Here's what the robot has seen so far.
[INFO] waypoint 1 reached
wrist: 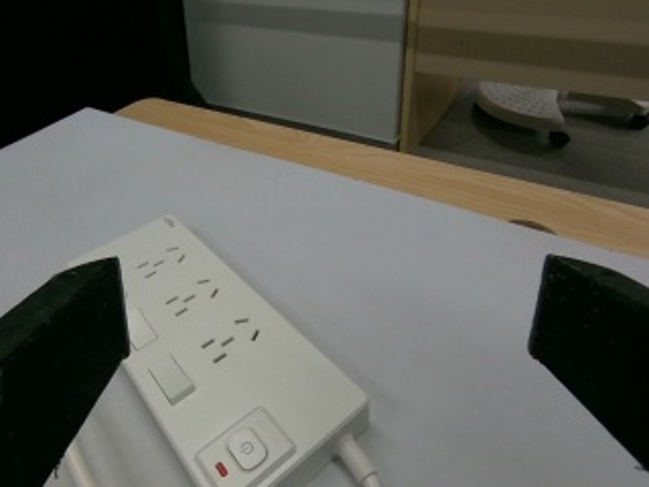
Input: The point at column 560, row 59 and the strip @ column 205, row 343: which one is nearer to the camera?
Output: The strip @ column 205, row 343 is closest.
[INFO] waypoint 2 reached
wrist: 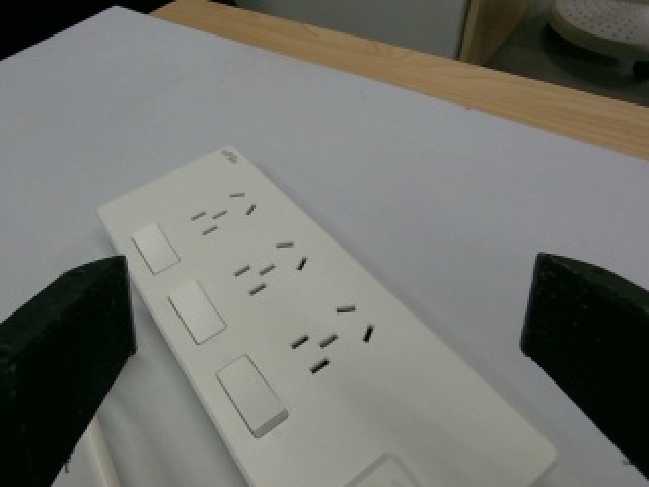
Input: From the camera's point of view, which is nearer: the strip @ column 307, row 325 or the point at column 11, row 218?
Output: The strip @ column 307, row 325 is closer.
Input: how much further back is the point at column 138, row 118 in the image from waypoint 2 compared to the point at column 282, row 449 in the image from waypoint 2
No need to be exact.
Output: Approximately 177 millimeters.
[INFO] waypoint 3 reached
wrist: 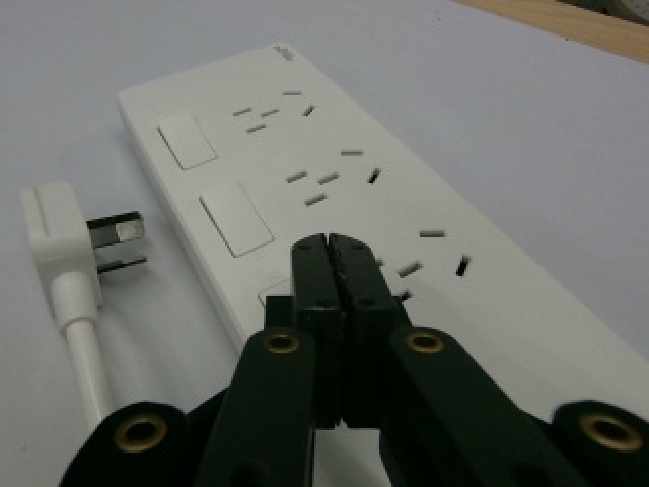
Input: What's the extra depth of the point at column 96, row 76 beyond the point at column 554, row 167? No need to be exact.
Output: My estimate is 38 millimeters.
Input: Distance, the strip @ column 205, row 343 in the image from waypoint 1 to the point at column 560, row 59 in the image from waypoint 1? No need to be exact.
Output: 1294 millimeters
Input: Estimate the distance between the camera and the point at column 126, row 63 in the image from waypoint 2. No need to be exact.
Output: Depth: 380 millimeters.
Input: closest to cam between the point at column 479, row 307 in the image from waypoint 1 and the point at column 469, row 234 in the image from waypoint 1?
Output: It looks like the point at column 479, row 307 in the image from waypoint 1 is nearer.
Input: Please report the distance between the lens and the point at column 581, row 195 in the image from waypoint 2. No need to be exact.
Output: About 252 millimeters from the camera.
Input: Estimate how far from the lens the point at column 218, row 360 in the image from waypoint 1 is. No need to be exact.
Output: It's 232 millimeters away.
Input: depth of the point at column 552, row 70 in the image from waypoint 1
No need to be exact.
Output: Roughly 1221 millimeters.
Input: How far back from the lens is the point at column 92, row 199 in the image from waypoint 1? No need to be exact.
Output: Looks like 401 millimeters.
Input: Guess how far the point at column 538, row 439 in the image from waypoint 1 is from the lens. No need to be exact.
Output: Somewhere near 222 millimeters.
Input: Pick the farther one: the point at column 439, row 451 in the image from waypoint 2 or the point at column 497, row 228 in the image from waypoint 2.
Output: The point at column 497, row 228 in the image from waypoint 2 is the more distant one.
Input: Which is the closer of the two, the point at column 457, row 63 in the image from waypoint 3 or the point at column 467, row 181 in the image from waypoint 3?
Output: Should be the point at column 467, row 181 in the image from waypoint 3.
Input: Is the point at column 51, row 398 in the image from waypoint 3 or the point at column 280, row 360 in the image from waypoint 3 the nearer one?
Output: The nearer one is the point at column 280, row 360 in the image from waypoint 3.
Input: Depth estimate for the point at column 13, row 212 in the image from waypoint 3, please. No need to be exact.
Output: About 171 millimeters.
